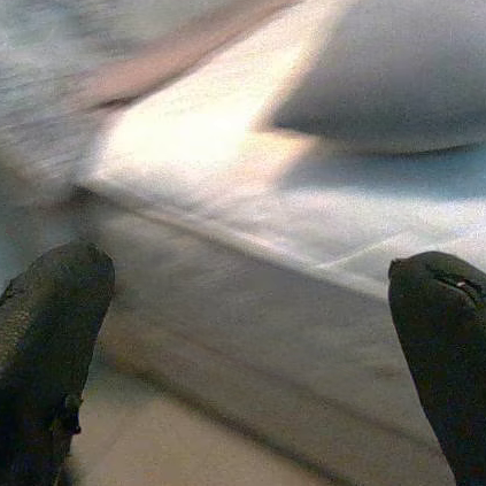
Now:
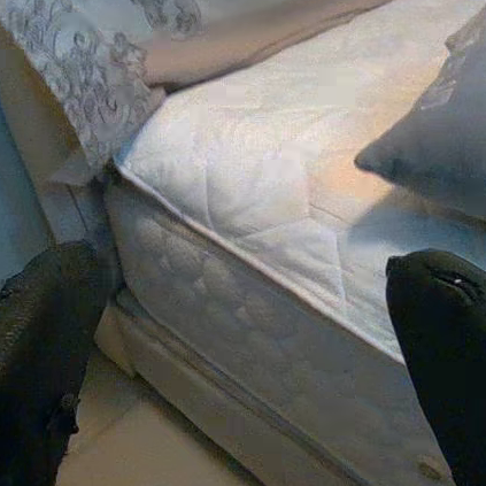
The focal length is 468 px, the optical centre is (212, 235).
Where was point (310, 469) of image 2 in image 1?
[309, 401]
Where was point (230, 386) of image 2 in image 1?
[226, 349]
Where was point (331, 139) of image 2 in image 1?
[257, 113]
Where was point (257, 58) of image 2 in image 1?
[190, 64]
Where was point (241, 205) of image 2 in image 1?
[197, 180]
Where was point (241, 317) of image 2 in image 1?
[216, 278]
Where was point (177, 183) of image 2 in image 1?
[138, 179]
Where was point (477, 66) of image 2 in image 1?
[338, 23]
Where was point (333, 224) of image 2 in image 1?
[266, 177]
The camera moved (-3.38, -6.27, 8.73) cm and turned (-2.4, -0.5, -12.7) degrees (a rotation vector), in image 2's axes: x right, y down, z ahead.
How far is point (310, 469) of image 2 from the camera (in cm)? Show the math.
In image 1: (309, 401)
Lens distortion: small
With the camera's turn undone = (309, 401) rotated by (2.4, 0.5, 12.7) degrees = (276, 397)
Parallax in y = 397 - 469 = -72 px
Pixels from centre = 397 - 235 = 162 px
Depth = (focal length × move down - pixels from centre × move ahead) / parallax = (468 × (-6.27) - 162 × 8.73) / (-72) = (-2934.36 - 1414.26) / (-72) = -4348.62 / (-72) = 60.4 cm
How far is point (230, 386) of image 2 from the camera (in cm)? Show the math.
In image 1: (226, 349)
Lens distortion: small
With the camera's turn undone = (226, 349) rotated by (2.4, 0.5, 12.7) degrees = (207, 329)
Parallax in y = 329 - 386 = -57 px
Pixels from centre = 329 - 235 = 94 px
Depth = (focal length × move down - pixels from centre × move ahead) / parallax = (468 × (-6.27) - 94 × 8.73) / (-57) = (-2934.36 - 820.62) / (-57) = -3754.98 / (-57) = 65.9 cm
